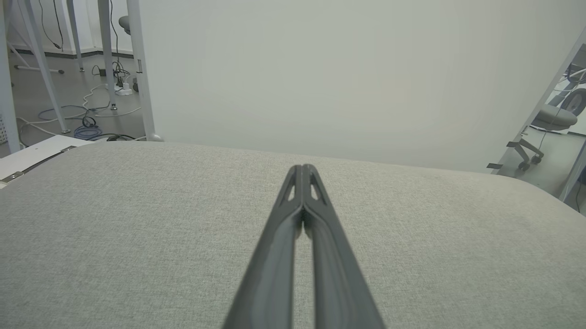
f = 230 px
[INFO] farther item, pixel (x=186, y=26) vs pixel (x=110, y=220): Pixel (x=186, y=26)
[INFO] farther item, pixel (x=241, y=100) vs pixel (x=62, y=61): Pixel (x=62, y=61)
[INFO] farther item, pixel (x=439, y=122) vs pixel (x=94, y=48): Pixel (x=94, y=48)
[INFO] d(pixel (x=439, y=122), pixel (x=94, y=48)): 323 centimeters
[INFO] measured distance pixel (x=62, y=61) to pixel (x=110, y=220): 293 centimeters
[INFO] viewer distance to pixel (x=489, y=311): 22 centimeters
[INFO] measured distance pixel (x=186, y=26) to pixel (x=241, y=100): 22 centimeters
